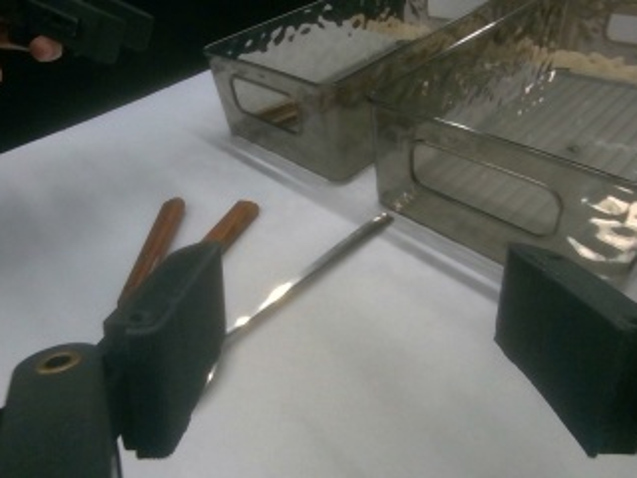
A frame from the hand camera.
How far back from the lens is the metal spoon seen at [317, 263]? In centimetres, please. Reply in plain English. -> 26.0 centimeters.
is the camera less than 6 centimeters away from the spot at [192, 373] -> Nope
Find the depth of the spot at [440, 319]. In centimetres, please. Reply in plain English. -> Estimated at 22.1 centimeters.
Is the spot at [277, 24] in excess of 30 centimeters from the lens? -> Yep
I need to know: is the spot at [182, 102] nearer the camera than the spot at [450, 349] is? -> Nope
